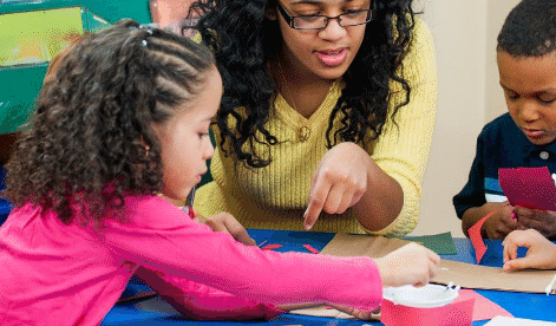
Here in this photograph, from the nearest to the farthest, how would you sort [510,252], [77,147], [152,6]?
[77,147] < [510,252] < [152,6]

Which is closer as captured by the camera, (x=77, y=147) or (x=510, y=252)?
(x=77, y=147)

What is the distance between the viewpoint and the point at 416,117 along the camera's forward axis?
2.31m

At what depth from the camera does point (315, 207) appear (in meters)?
1.99

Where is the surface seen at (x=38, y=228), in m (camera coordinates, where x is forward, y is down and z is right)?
(1.68, 0.09, -0.34)

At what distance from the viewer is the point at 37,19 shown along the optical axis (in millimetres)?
2636

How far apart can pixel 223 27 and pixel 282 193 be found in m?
0.35

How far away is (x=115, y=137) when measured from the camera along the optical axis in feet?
5.35

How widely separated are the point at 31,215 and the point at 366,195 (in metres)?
0.66

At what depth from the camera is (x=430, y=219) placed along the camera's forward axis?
12.9ft

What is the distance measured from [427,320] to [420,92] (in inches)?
30.1

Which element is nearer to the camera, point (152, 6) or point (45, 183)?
point (45, 183)

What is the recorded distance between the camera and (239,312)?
1.77 meters

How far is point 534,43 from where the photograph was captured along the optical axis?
235 centimetres

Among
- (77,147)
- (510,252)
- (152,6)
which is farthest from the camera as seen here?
(152,6)

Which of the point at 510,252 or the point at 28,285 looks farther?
the point at 510,252

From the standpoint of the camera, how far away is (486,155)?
260 centimetres

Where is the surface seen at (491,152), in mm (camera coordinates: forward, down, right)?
(2591, -22, 466)

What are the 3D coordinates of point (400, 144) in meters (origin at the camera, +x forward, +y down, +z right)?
(2.28, -0.04, 0.24)

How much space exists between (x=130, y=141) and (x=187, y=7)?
1233 mm

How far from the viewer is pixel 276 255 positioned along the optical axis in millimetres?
1687

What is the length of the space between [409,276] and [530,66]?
2.55 ft

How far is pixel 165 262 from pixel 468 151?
8.00ft
